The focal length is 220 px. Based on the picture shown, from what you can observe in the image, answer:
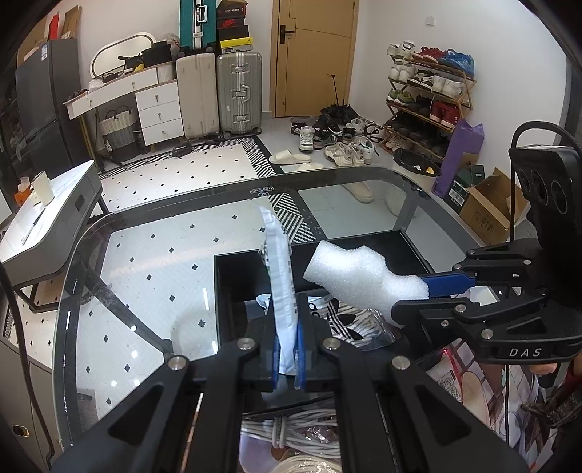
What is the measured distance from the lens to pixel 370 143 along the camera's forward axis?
1365mm

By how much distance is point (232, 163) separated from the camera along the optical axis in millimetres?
1319

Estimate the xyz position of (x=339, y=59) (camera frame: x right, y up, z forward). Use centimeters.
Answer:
(52.3, 191.0, 171.6)

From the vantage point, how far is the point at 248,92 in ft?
4.572

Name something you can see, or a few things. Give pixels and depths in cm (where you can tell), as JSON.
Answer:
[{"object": "glass table", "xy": [146, 262]}, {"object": "flat white printed pouch", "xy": [280, 284], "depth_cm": 8.9}, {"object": "open black box", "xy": [233, 287], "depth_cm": 17.2}, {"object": "white foam block", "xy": [357, 277], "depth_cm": 13.6}]

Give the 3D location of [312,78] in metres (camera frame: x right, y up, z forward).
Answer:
(0.233, 1.672, 1.837)

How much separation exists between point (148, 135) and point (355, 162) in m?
1.557

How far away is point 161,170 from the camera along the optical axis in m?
1.272

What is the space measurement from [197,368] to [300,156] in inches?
54.98

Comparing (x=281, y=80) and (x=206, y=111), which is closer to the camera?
(x=206, y=111)

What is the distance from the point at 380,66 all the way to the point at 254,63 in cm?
121.3

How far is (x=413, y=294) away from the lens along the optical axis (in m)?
0.136

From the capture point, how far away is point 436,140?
1202 mm

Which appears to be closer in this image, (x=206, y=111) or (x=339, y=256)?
(x=339, y=256)

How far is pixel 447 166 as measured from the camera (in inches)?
43.01

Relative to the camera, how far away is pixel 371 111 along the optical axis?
188.1 cm

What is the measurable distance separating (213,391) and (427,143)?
1.684 metres

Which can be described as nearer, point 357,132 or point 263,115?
point 357,132
